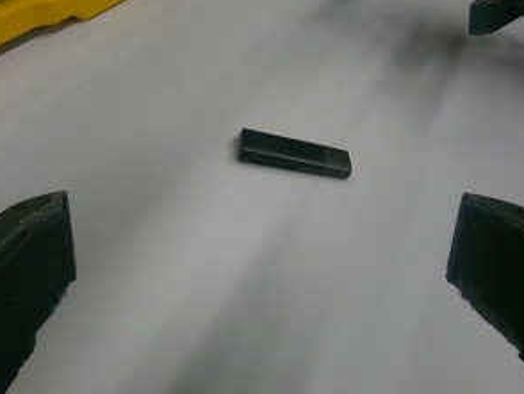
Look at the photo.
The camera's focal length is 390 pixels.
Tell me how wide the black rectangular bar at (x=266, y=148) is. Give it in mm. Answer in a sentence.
The black rectangular bar at (x=266, y=148) has a width of 17 mm.
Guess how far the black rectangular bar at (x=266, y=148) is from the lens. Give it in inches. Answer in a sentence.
The black rectangular bar at (x=266, y=148) is at a depth of 7.7 in.
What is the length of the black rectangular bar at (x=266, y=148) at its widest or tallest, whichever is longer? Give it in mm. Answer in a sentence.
Lengthwise, the black rectangular bar at (x=266, y=148) comes in at around 60 mm.
